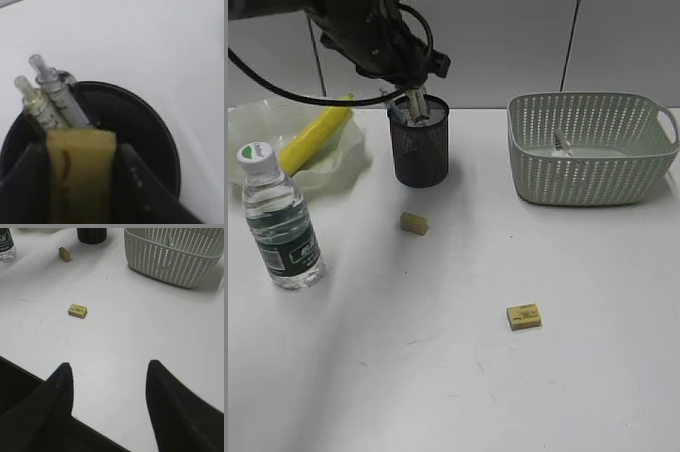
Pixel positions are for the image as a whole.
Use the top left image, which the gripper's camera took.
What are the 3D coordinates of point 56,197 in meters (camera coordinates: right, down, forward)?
(-0.017, 0.025, 0.111)

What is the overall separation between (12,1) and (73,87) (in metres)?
0.17

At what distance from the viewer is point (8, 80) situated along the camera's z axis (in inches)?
11.31

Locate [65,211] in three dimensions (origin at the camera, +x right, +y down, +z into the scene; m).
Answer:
(-0.014, 0.029, 0.112)

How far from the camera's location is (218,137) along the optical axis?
283 mm

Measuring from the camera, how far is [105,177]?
0.362 feet

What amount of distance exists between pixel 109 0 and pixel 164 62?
74 mm

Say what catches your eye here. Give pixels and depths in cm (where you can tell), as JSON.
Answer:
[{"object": "black mesh pen holder", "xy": [146, 132]}, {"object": "tan rectangular eraser", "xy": [79, 184], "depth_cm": 11.0}]

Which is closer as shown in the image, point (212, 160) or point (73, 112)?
point (73, 112)

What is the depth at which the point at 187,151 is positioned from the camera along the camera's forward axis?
0.28 metres

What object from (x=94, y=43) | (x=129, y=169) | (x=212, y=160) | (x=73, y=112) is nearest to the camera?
(x=129, y=169)

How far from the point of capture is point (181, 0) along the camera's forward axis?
0.32 metres

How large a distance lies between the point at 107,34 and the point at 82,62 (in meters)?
0.03

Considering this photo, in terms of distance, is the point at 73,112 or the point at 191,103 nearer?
the point at 73,112

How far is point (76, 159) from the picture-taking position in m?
0.11

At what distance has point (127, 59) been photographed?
0.979 feet

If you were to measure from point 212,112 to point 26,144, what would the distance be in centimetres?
16.1

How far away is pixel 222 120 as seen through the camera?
0.940 feet
